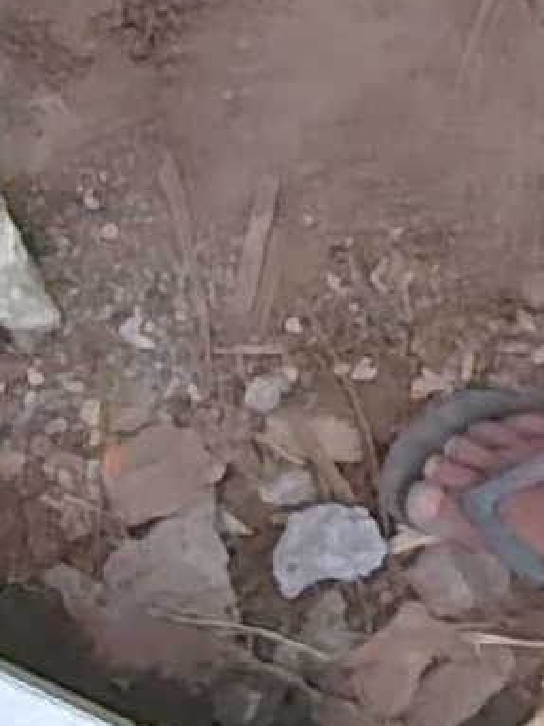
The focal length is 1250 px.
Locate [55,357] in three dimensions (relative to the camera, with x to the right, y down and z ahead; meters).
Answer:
(-0.150, -0.004, 0.863)

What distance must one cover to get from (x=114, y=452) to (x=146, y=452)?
0.022 m

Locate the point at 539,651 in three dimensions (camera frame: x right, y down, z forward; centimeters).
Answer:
(17.3, 18.6, 85.6)

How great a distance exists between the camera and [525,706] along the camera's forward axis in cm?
84.9

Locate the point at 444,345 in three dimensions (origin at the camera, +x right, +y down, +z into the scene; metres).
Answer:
(0.113, -0.012, 0.835)

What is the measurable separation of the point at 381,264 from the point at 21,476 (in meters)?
0.278

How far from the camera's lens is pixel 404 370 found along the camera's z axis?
2.732ft

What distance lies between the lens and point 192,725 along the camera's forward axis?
799mm

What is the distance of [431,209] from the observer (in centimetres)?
81.6

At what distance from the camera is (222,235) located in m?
0.831

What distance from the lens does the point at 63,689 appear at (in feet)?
2.610

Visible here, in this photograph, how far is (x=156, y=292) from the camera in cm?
85.6

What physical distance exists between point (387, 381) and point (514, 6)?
0.829 feet

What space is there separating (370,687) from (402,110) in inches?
14.64

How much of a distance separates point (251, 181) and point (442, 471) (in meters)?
0.225

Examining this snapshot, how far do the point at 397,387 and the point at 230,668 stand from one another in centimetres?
21.1

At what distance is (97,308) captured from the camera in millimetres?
865

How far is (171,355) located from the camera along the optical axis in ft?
2.802
